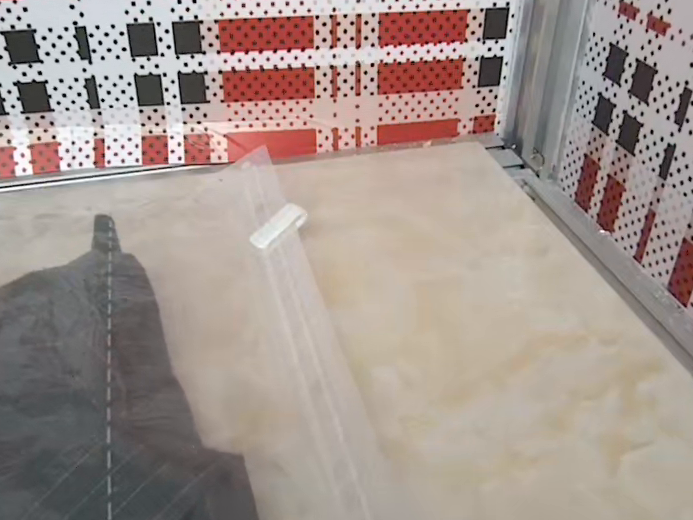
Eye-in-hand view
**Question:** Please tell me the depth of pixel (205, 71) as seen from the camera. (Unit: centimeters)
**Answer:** Roughly 47.8 centimeters from the viewpoint.

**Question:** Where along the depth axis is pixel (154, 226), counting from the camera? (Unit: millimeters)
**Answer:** The depth is 443 millimeters.

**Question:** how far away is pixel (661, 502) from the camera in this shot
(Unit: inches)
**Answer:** Estimated at 11.1 inches.

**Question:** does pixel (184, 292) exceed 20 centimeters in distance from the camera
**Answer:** yes

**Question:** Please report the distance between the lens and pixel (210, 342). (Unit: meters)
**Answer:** Looks like 0.337 meters.

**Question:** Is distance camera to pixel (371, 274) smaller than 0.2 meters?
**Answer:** no

